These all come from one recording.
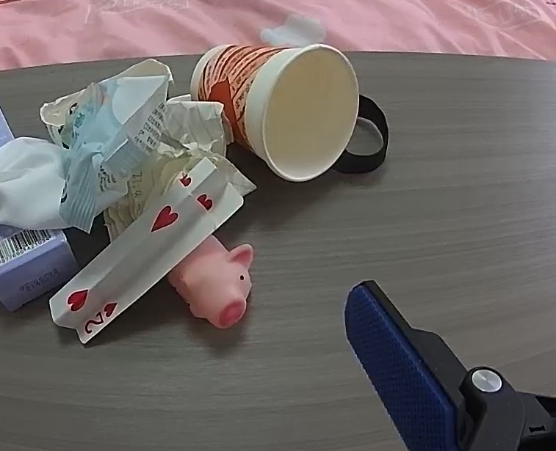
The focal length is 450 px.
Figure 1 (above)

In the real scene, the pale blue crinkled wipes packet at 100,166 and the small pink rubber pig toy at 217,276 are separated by 2.7 in, point to point.
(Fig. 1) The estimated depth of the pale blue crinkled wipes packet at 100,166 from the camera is 6.3 in.
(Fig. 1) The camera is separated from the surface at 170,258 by 7.5 in.
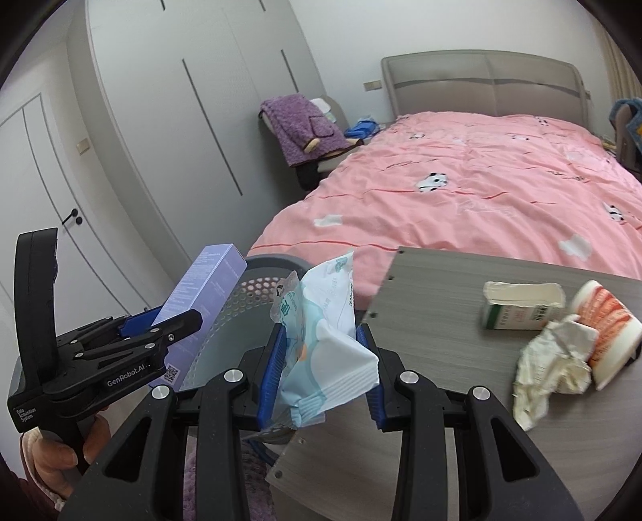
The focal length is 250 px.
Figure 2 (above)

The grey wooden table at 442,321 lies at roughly 8.6 in from the camera.
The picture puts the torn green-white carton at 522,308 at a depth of 6.3 in.
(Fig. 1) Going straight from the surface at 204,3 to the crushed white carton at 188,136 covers 16.0 in.
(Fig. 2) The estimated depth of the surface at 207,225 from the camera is 49.1 in.
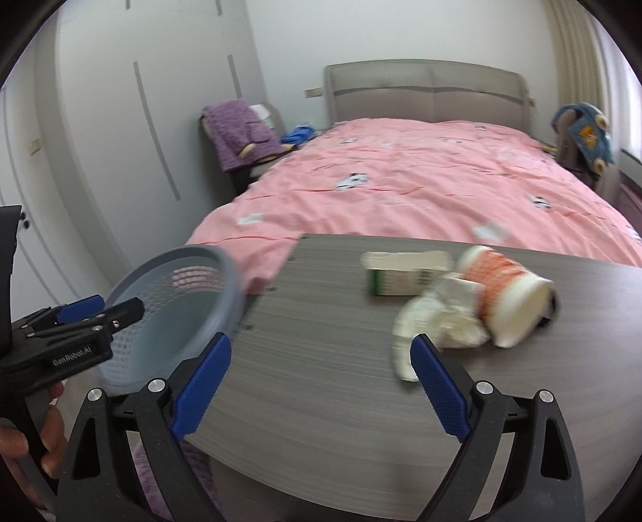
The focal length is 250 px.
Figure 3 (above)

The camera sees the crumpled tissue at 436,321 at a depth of 7.0 in.
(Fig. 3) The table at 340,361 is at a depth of 8.0 in.
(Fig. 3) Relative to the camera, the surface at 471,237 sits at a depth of 16.3 in.
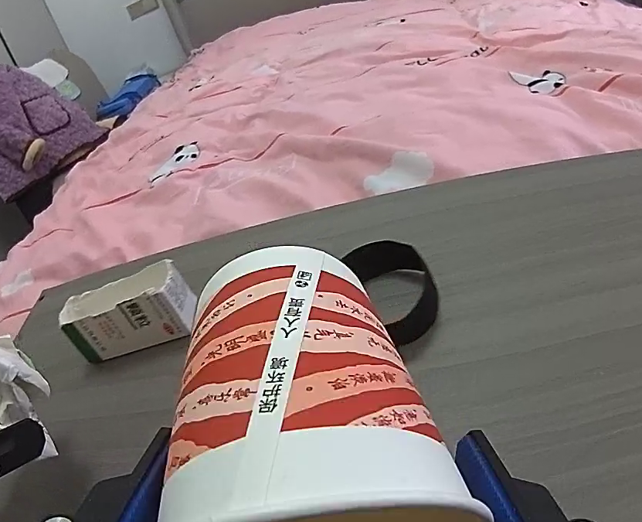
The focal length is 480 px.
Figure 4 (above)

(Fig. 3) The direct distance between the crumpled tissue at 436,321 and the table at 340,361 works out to 3.5 in.
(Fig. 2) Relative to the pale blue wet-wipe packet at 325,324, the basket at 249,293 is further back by 11.9 in.
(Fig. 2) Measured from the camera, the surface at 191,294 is 7.5 in away.
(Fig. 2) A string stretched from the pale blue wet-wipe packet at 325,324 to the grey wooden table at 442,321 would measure 6.9 in.
